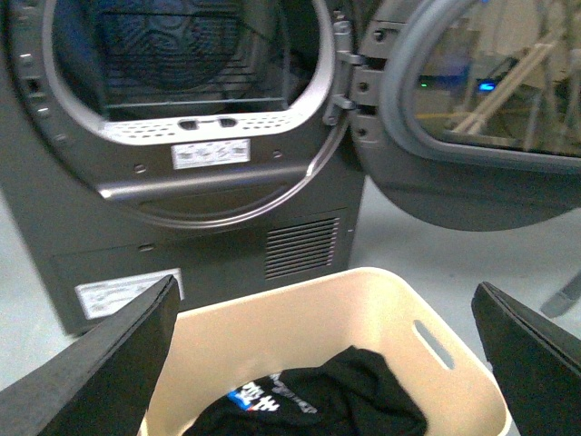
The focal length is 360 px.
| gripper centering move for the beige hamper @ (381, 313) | Right by 118 mm, then down by 296 mm |
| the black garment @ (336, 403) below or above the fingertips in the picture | Below |
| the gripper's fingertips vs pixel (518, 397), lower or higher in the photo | Higher |
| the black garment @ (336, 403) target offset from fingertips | Right by 51 mm, then down by 373 mm, then forward by 211 mm |
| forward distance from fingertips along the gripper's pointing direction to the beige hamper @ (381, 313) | 296 mm |
